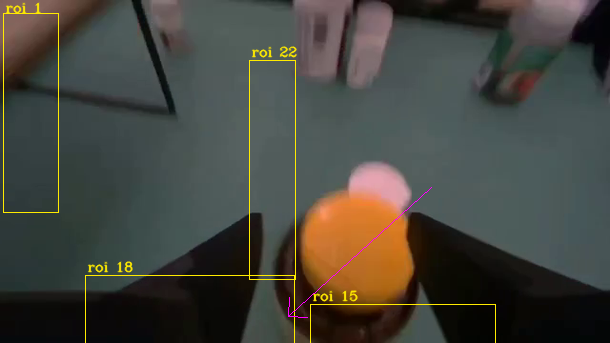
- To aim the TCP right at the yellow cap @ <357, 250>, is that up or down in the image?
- Down
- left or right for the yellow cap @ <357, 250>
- Right
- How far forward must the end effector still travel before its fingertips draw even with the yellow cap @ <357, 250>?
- 0.013m
